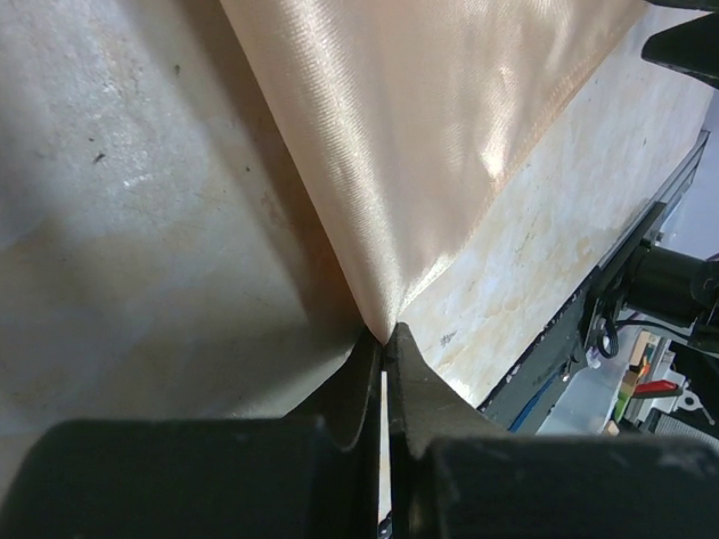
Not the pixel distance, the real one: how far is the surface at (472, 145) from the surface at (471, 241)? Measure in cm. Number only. 4.2
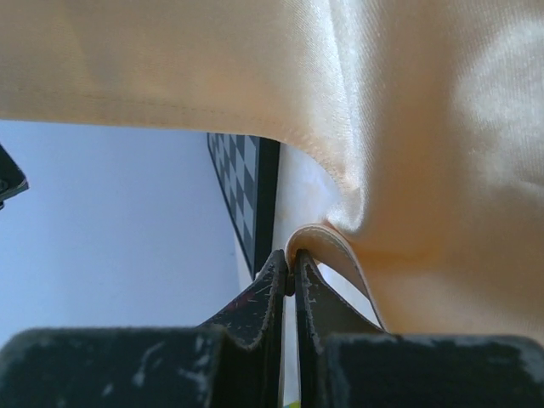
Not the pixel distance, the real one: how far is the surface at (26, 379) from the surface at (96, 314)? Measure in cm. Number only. 68.8
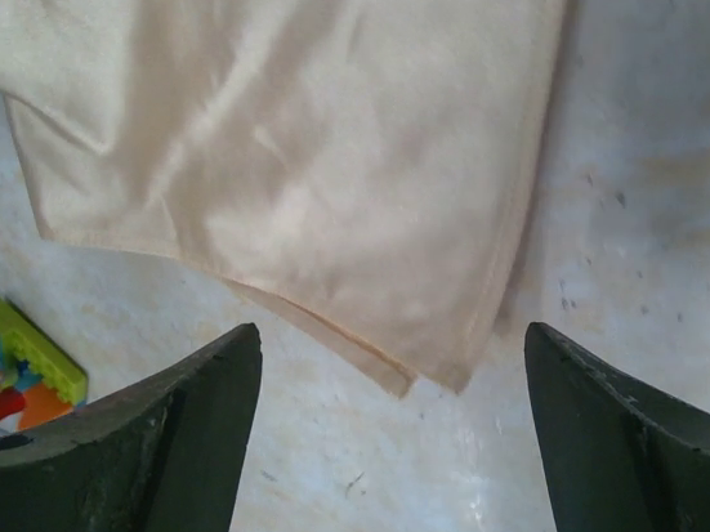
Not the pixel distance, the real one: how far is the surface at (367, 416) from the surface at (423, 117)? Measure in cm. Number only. 14.8
